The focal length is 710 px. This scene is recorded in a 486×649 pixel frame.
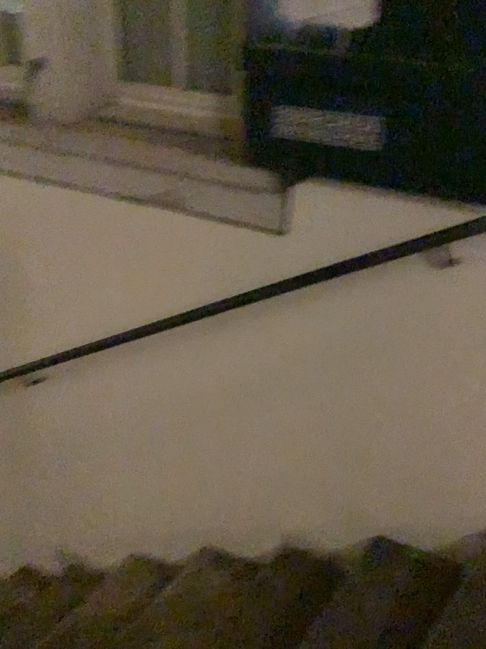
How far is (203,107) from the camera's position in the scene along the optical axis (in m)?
2.01

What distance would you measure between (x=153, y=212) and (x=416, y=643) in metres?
1.31

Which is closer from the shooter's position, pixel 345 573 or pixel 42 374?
pixel 345 573

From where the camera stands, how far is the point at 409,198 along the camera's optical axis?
5.24 feet

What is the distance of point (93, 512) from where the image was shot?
2650mm

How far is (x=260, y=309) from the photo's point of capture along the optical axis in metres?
1.95

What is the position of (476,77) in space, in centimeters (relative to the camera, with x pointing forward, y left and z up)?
(142, -47, 49)

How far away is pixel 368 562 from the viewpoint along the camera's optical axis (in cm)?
199

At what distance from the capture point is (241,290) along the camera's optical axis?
195 centimetres

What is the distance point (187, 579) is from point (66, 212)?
1.25 m

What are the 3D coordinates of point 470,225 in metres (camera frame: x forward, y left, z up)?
(1.58, -0.51, 0.22)

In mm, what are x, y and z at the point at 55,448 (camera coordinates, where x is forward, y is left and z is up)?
(2610, 679, -449)

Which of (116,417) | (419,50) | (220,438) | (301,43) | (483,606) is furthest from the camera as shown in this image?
(116,417)

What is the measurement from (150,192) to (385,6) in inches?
31.6

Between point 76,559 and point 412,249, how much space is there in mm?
1874

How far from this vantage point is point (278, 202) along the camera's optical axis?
1791 millimetres

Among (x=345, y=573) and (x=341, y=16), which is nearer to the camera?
(x=341, y=16)

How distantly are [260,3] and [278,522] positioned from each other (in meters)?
1.48

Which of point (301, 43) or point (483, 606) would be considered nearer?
point (301, 43)

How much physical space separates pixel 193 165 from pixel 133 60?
486 mm

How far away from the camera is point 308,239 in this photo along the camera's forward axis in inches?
70.5

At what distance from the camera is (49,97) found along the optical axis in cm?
205

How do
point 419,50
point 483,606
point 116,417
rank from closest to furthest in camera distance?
point 419,50 → point 483,606 → point 116,417
